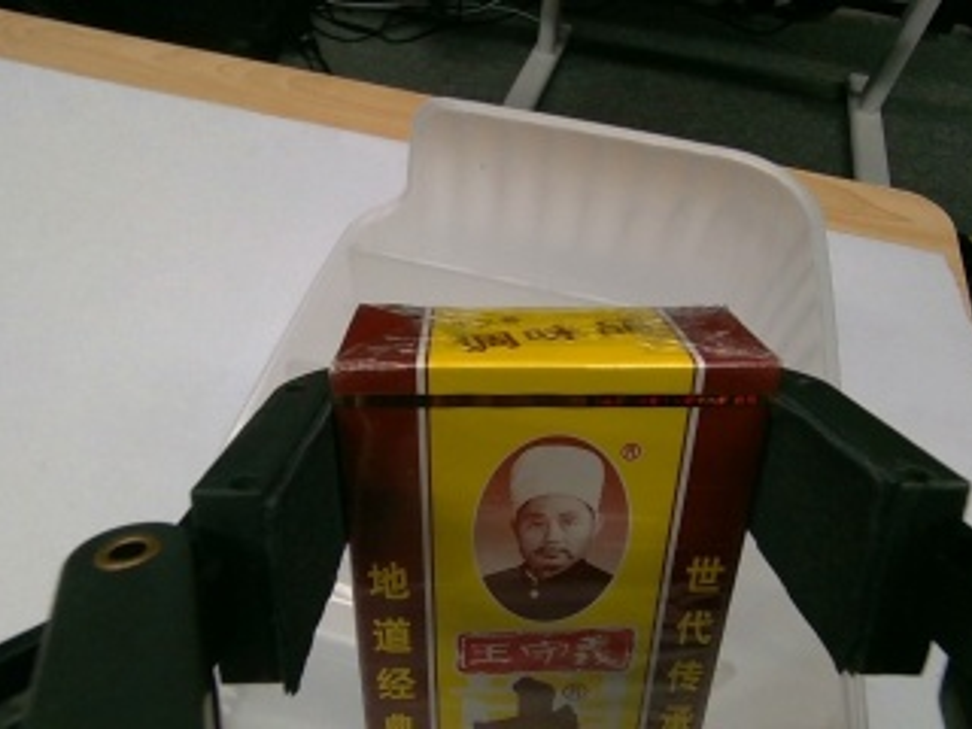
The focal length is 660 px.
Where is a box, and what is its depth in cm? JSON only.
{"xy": [551, 429], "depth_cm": 8.5}
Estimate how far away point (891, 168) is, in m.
1.449
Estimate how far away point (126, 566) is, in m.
0.061
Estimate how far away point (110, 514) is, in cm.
21.9
